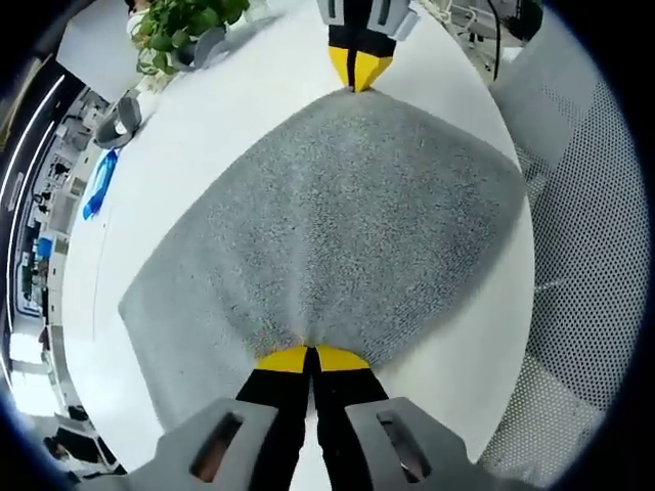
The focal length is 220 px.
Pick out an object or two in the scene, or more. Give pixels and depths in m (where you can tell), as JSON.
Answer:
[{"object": "towel", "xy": [328, 225], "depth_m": 0.129}, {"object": "grey perforated mesh chair", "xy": [583, 206]}]

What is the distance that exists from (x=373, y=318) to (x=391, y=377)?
3.9 centimetres

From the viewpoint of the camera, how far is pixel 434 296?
0.343ft

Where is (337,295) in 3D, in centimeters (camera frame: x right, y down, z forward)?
(1.0, 2.5, 11.7)

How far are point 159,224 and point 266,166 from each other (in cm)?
14.6

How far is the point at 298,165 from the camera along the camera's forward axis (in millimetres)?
146

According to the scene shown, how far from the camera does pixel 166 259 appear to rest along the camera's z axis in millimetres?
170

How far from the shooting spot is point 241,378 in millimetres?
119

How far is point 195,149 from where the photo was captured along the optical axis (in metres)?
0.205

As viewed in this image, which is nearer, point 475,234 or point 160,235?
point 475,234

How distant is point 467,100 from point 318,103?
0.149 meters

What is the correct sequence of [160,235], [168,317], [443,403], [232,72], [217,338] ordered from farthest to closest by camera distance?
[232,72] → [160,235] → [168,317] → [217,338] → [443,403]

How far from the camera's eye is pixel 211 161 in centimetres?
18.9

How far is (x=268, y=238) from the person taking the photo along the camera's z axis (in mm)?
139

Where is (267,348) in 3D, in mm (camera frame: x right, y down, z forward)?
(-32, 60, 119)

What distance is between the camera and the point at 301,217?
13.5 cm

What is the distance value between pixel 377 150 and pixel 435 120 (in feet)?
0.214

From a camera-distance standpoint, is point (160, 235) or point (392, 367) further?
point (160, 235)
